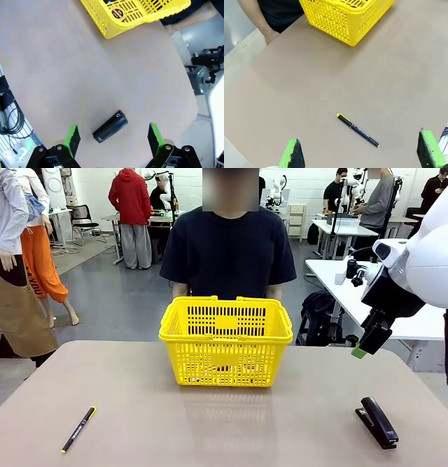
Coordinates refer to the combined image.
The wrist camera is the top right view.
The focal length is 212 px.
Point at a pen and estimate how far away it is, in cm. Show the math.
Location: (358, 129)
Endpoints: (337, 114), (378, 146)
Size in pixels = √((378 - 337)² + (146 - 114)²) = 52 px
Real size ≈ 13.2 cm
Distance from the camera = focal length × real size / size in pixels = 212 × 13.2 / 52 = 53.8 cm
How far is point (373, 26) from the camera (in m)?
0.714
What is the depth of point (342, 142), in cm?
51.0
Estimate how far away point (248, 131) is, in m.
0.520
